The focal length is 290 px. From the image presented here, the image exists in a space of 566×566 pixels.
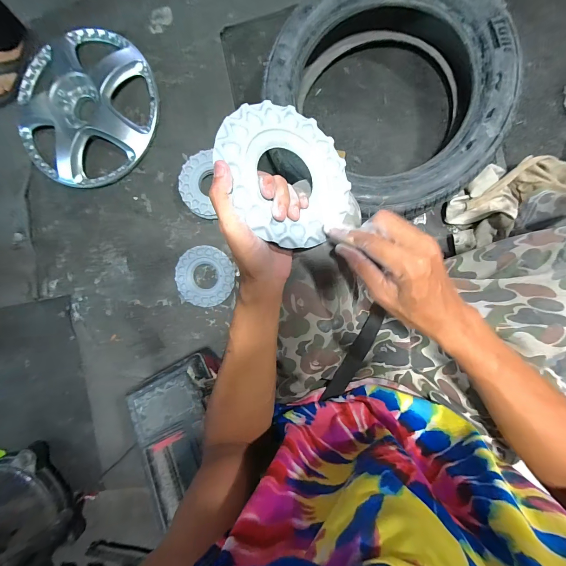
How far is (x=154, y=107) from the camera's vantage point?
0.801 m

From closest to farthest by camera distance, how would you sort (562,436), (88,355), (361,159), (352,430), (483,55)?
(562,436), (352,430), (483,55), (361,159), (88,355)

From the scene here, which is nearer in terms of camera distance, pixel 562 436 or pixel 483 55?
pixel 562 436

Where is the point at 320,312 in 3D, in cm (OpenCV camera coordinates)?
(4.9, 3.7, 37.1)

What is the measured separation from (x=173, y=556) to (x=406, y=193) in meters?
0.613

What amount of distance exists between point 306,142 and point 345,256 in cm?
14.9

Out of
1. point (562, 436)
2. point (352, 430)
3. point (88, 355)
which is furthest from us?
point (88, 355)

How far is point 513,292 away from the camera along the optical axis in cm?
34.1

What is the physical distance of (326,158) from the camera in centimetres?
35.0

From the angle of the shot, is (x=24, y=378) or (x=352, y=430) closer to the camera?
(x=352, y=430)

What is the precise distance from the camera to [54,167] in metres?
0.853

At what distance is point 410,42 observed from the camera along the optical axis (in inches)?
26.27

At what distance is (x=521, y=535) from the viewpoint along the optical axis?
0.197m

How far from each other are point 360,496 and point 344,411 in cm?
16.0

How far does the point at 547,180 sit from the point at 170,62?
0.973 meters

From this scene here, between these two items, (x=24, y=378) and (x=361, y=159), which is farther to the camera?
(x=24, y=378)

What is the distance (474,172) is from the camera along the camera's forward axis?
56.6cm

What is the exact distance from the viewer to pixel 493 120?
1.793 feet

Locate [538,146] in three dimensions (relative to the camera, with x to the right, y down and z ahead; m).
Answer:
(0.610, -0.327, 0.691)

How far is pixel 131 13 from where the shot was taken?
2.774 feet

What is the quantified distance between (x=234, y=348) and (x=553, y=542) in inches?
11.74

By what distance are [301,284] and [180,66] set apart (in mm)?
812

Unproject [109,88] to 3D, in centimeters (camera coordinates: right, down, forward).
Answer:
(-47.0, -52.6, 78.5)
